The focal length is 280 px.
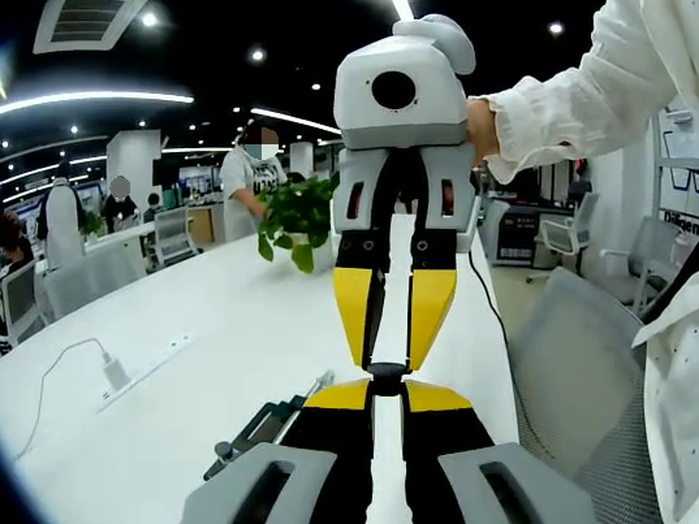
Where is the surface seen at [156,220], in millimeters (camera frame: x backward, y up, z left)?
(-2506, 457, 2175)

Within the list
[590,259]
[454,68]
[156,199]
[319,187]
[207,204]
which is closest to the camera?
[454,68]

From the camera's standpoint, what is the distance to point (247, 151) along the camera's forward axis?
1622 millimetres

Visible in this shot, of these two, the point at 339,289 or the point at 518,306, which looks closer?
the point at 339,289

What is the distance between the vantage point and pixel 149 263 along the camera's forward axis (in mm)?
2721

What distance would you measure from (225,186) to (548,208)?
2.853m

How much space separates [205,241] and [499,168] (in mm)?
5103

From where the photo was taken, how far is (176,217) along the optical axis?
2.750 meters

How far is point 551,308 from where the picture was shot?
0.327 meters

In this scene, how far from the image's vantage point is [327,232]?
0.795m

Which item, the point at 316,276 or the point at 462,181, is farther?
the point at 316,276

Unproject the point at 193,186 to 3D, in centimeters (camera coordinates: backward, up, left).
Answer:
(-536.7, 168.2, 358.7)

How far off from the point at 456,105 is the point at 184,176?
21.677 ft

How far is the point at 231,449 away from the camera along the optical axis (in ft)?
0.646

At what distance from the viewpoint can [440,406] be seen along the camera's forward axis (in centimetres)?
8.2

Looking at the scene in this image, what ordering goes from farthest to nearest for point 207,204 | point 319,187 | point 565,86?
1. point 207,204
2. point 319,187
3. point 565,86

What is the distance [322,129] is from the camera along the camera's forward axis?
575.5cm

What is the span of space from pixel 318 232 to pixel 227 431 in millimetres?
580

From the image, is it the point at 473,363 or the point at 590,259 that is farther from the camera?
the point at 590,259

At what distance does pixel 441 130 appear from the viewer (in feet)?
0.437

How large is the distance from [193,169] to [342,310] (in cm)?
665.4

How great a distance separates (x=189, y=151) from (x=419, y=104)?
6737mm

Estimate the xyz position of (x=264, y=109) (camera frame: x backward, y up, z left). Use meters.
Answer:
(-4.976, 3.168, 1.866)
